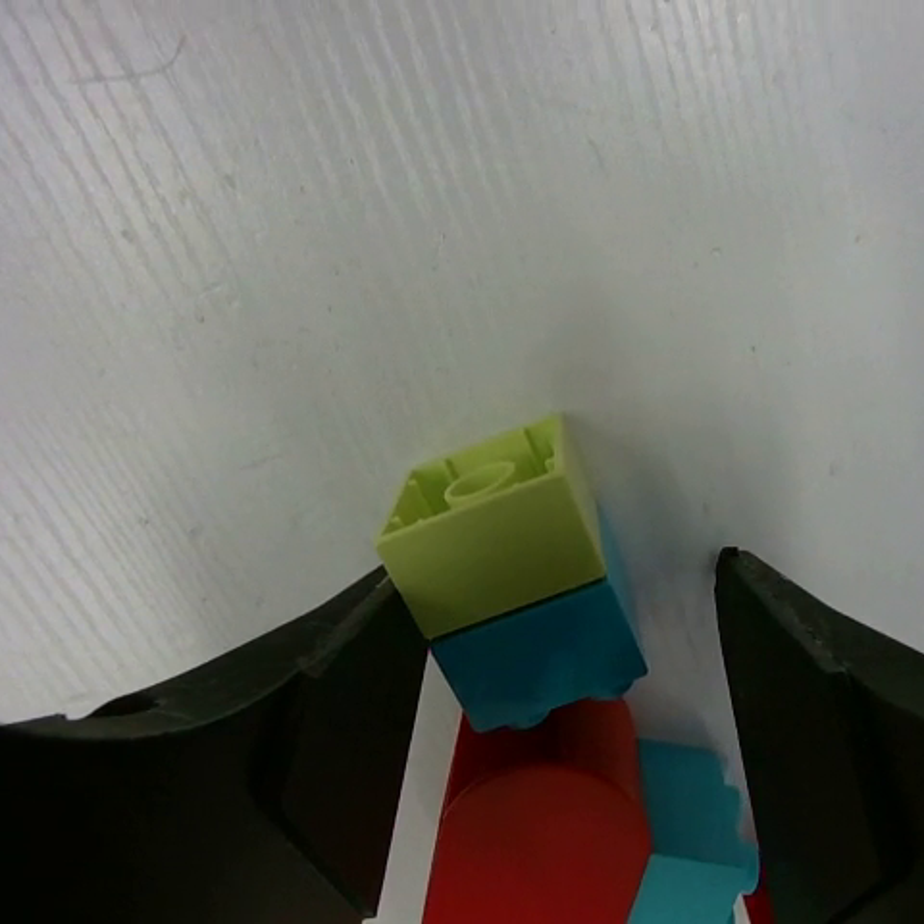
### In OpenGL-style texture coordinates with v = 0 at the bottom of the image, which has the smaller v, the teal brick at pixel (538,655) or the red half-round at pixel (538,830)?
the red half-round

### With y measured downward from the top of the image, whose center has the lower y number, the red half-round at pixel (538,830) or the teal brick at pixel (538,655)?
the teal brick

